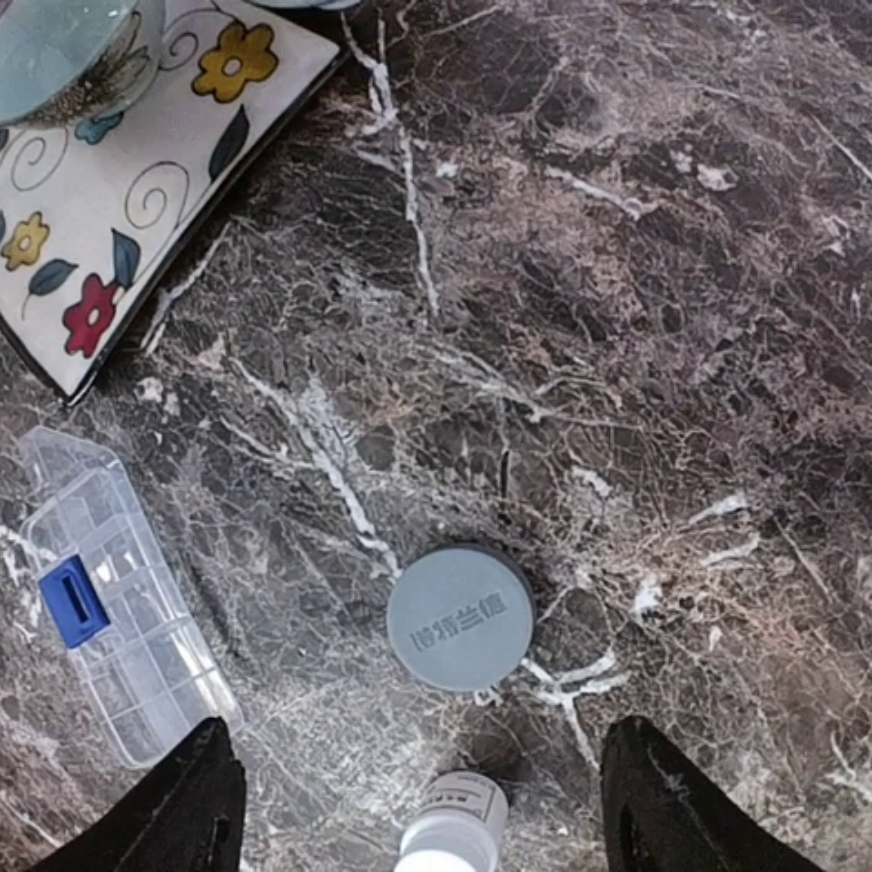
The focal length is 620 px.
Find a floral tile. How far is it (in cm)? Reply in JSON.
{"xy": [64, 222], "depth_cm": 27.5}
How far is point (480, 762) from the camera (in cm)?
21.7
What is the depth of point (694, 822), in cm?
6.1
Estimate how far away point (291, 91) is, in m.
0.242
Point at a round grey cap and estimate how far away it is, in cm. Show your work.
Location: (460, 622)
Opposite edges: (387, 618), (533, 618)
Span in the image = 533 - 387 = 146 px
Physical span ≈ 5.0 cm
Distance = focal length * physical span / span in the image = 620 * 5.0 / 146 = 21.2 cm
